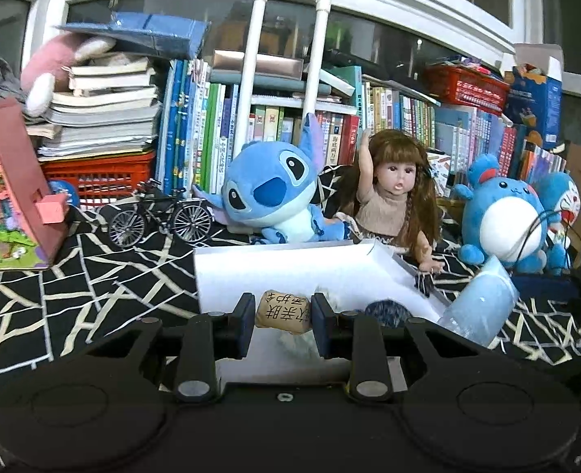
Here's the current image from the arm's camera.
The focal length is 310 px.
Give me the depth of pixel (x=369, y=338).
8.2 centimetres
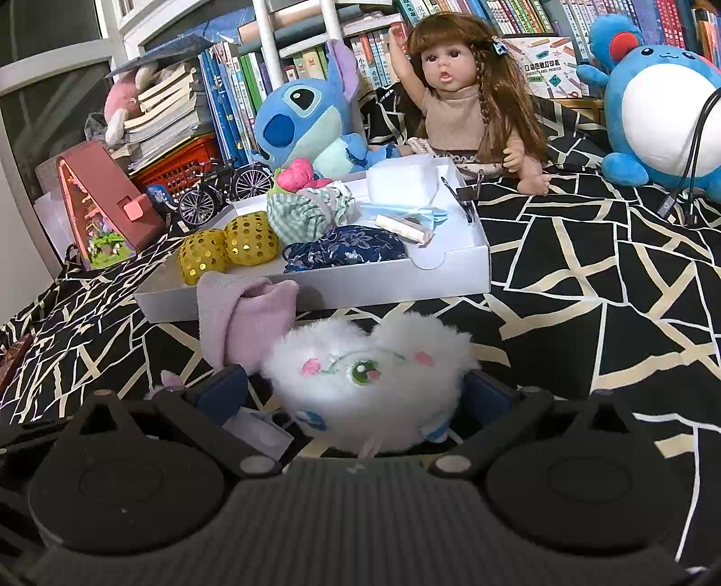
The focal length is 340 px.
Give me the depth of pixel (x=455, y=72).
31.0 centimetres
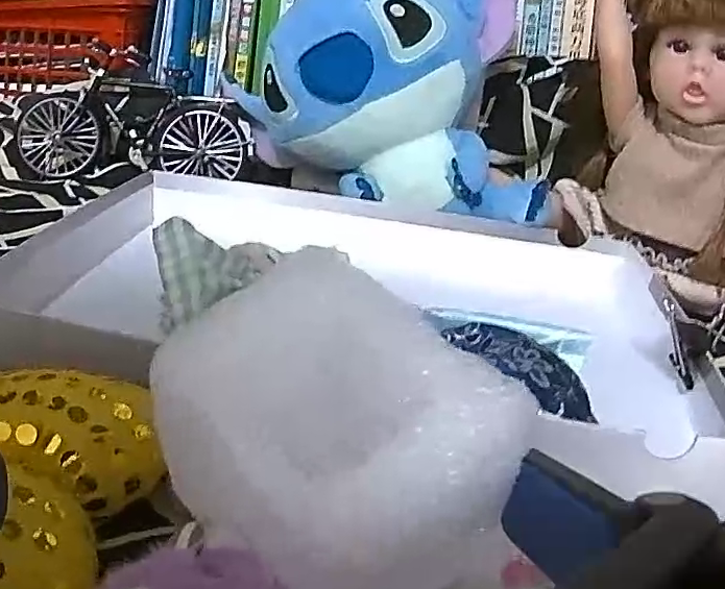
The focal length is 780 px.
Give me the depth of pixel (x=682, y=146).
44.6 centimetres
